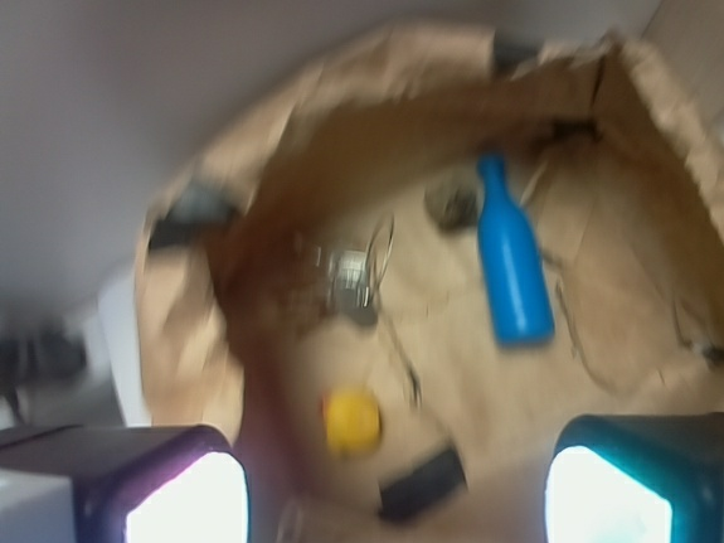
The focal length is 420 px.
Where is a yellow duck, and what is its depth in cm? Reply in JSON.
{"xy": [351, 421], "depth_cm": 21.8}
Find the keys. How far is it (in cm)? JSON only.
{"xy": [351, 271], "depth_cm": 25.1}
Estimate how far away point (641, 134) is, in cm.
17.0
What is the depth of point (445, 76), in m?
0.166
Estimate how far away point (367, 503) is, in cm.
22.6
